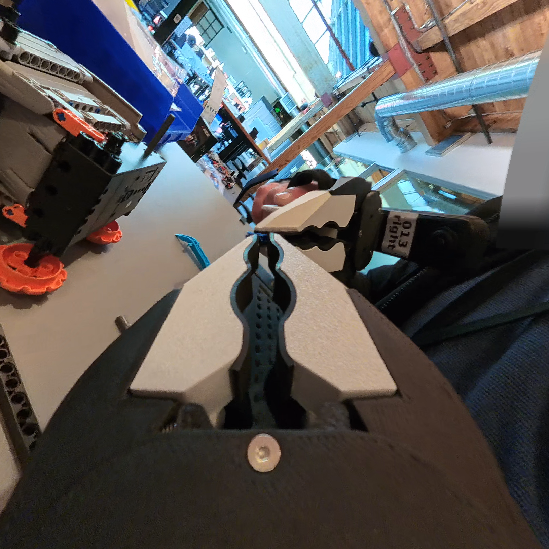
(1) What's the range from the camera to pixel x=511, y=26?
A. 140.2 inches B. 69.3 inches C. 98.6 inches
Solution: C.
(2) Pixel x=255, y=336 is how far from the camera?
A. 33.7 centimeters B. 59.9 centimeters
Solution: A.
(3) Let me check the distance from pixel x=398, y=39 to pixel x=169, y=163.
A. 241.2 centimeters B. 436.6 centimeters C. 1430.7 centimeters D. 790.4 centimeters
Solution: B.
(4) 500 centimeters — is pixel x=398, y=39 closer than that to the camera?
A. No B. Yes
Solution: B.
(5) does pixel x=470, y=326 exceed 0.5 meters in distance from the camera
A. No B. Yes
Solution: A.
